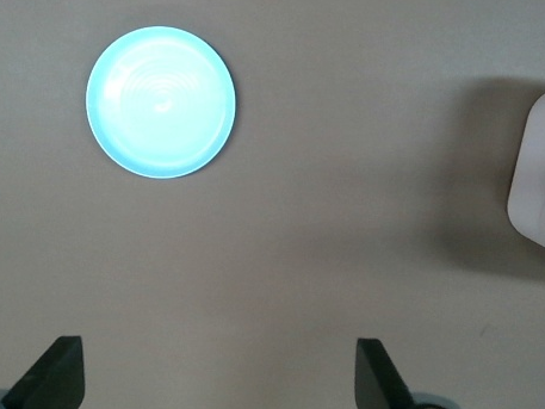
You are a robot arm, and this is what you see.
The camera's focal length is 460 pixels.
how much farther point (214, 379) is than point (235, 7) (inches) = 3
